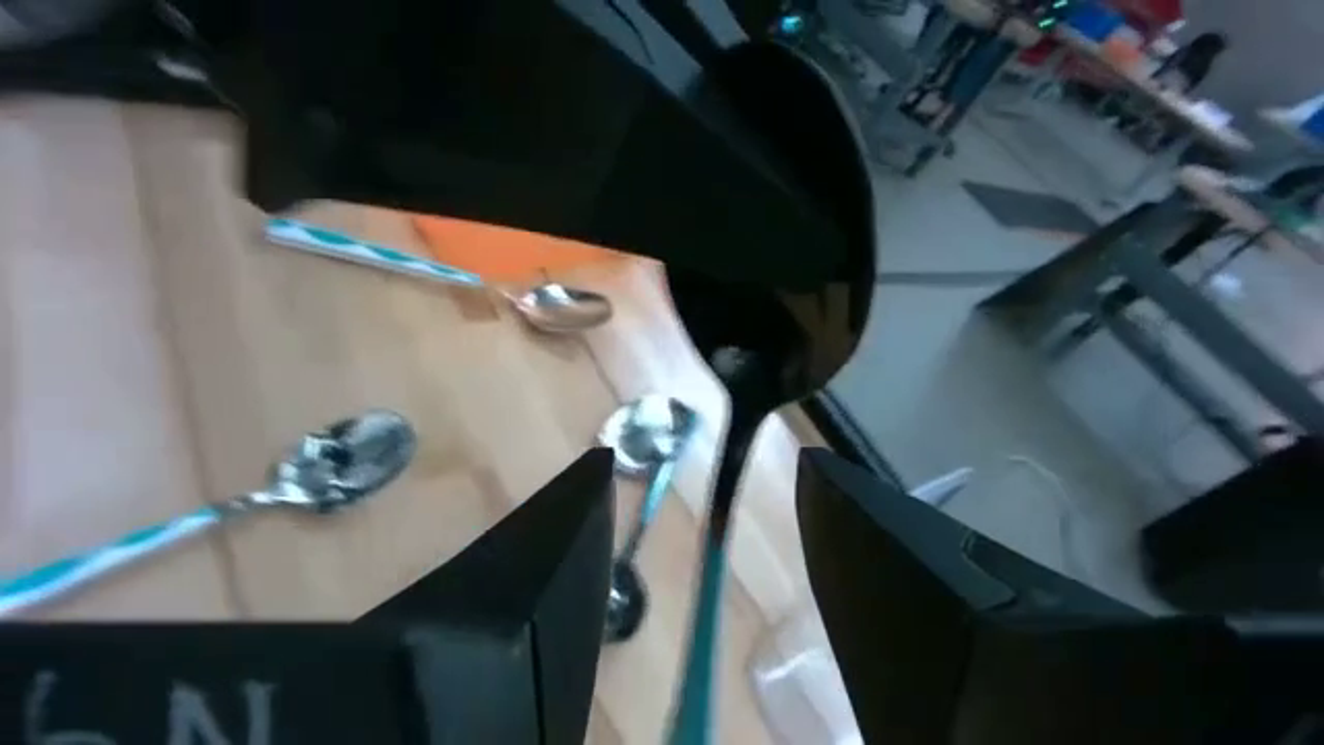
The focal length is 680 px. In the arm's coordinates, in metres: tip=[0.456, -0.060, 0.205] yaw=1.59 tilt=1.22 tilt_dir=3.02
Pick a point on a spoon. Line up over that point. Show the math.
Spoon: pixel (346, 458)
Where the gripper would land: below the picture
Error right in the picture: about -0.088 m
Error up in the picture: about 0.121 m
Picture right, in the arm's axes = (cos(yaw), sin(yaw)) = (cos(1.59), sin(1.59)) = (-0.019, 1.000)
Picture up, in the arm's axes = (-sin(yaw), cos(yaw)) = (-1.000, -0.019)
Move = error right * picture right + error up * picture up = -0.088 * (-0.019, 1.000) + 0.121 * (-1.000, -0.019) = (-0.119, -0.090) m
New position = tip + move = (0.456, -0.060) + (-0.119, -0.090) = (0.337, -0.150) m
Distance to move = sqrt((-0.119)^2 + (-0.090)^2) = 0.149 m
Lined up before the move (within 0.02 m)? 0.149 >= 0.02, so no
